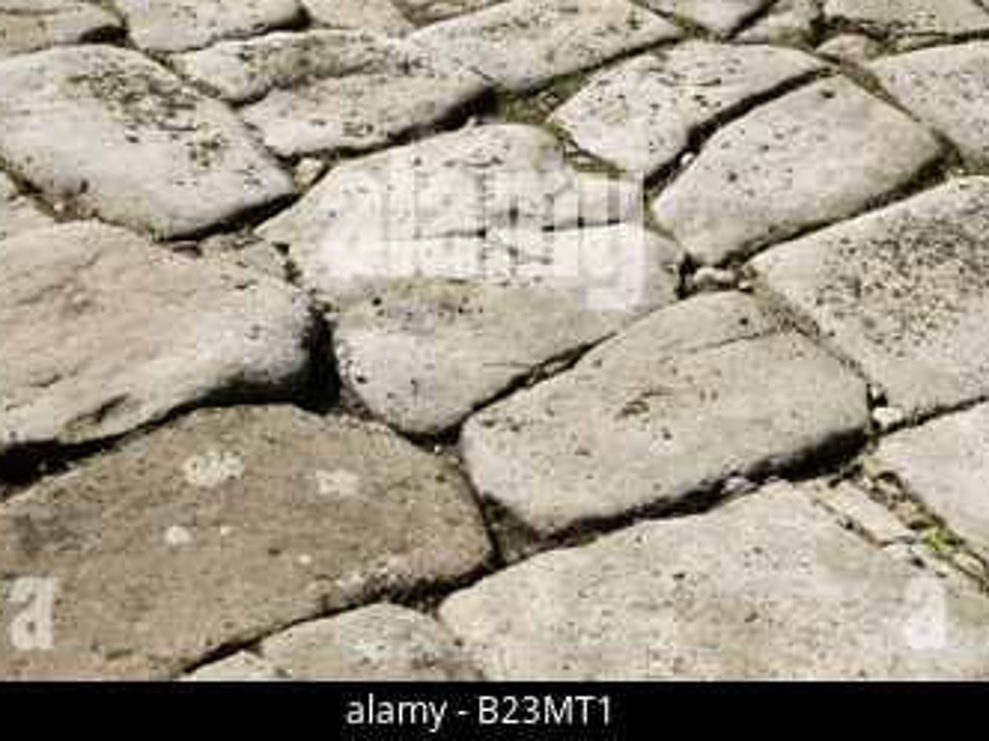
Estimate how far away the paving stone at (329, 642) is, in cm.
168.1
